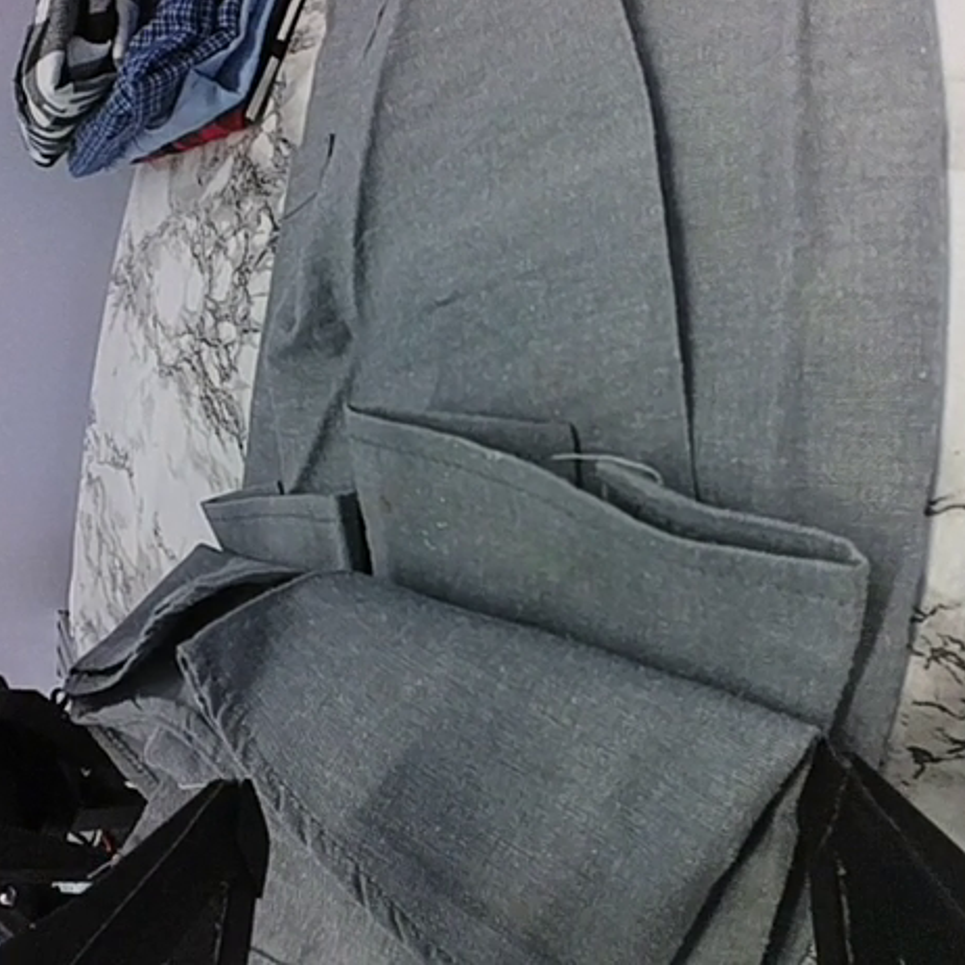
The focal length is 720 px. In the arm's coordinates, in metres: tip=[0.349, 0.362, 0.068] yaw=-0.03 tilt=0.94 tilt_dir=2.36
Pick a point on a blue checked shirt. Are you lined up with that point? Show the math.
Blue checked shirt: pixel (191, 26)
Spot straight below the gripper: (643, 774)
Offset right in the picture ≈ -0.216 m
Offset up in the picture ≈ 0.286 m
Picture right, in the arm's axes = (cos(yaw), sin(yaw)) = (cos(-0.03), sin(-0.03)) = (1.000, -0.030)
Picture up, in the arm's axes = (-sin(yaw), cos(yaw)) = (0.030, 1.000)
Move = offset right × picture right + offset up × picture up = -0.216 × (1.000, -0.030) + 0.286 × (0.030, 1.000) = (-0.207, 0.292) m
Target = tip + move = (0.349, 0.362) + (-0.207, 0.292) = (0.142, 0.654) m
Length of the move = √((-0.207)² + 0.292²) = 0.358 m
Lined up (within 0.02 m)? 0.358 ≥ 0.02, so no
